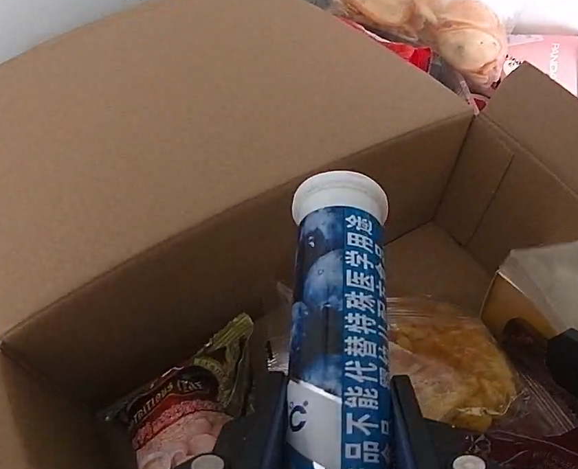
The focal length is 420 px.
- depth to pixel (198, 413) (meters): 0.135
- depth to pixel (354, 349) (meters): 0.102
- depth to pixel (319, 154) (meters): 0.164
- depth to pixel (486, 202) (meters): 0.211
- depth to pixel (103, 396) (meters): 0.174
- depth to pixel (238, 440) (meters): 0.086
